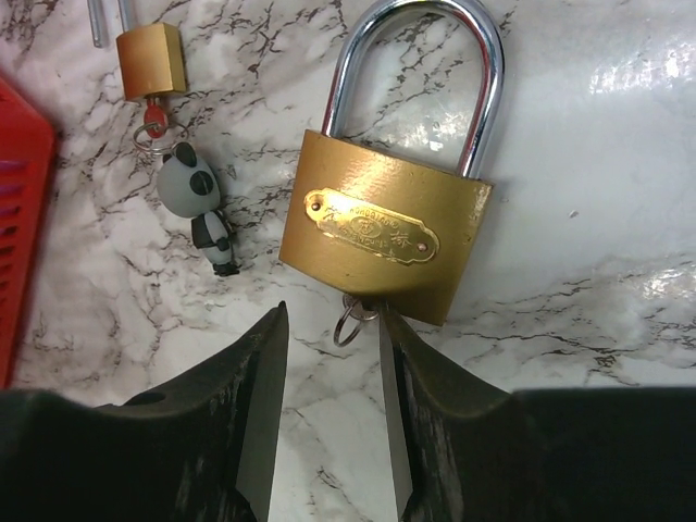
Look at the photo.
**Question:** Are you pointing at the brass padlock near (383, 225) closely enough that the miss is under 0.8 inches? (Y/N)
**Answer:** N

